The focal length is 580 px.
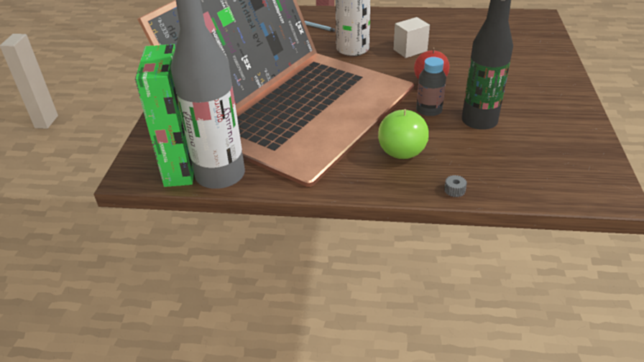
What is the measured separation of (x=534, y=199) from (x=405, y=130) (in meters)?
0.206

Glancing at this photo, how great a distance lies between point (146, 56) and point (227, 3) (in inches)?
9.48

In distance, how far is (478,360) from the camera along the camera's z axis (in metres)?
1.550

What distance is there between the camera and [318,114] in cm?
97.9

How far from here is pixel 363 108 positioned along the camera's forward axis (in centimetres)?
99.1

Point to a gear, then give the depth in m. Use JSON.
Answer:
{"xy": [455, 186], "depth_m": 0.823}

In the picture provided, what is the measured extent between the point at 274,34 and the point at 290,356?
906 millimetres

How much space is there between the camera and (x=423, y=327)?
1.634 meters

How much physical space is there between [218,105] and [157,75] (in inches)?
3.41

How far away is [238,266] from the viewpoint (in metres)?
1.830

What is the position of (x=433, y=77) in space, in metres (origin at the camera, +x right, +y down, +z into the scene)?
(0.180, -0.167, 0.944)

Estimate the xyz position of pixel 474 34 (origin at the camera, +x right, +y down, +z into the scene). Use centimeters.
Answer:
(31.8, -30.6, 121.2)

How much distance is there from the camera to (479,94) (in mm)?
914

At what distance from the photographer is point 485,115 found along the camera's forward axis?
3.069 ft

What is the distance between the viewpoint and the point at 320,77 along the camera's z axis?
1069 millimetres

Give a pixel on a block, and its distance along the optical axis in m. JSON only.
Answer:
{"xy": [411, 36], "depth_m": 1.119}

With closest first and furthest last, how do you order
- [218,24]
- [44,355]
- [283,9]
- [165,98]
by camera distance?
[165,98], [218,24], [283,9], [44,355]

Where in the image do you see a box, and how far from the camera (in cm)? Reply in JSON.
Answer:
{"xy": [164, 115], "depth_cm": 78.6}

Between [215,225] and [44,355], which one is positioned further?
[215,225]

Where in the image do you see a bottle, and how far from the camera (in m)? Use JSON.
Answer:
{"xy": [431, 87], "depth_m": 0.952}
